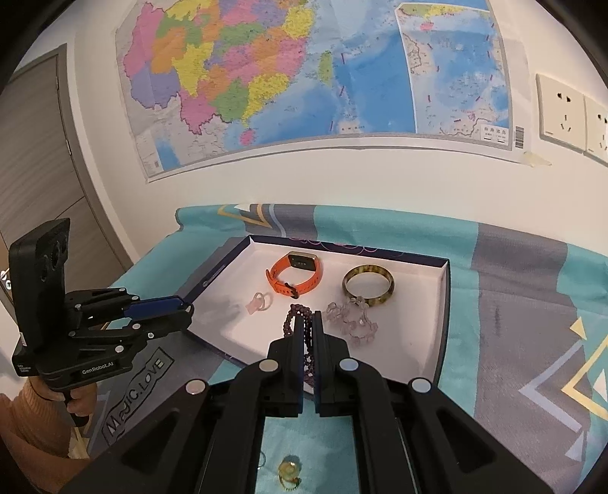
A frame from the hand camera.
**Question:** Picture-wise, does getting the colourful map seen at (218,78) to the orange watch require moving it down or up?
**Answer:** down

**Question:** I'm curious, is the orange watch wider than 0.1 metres? Reply YES or NO.
**Answer:** NO.

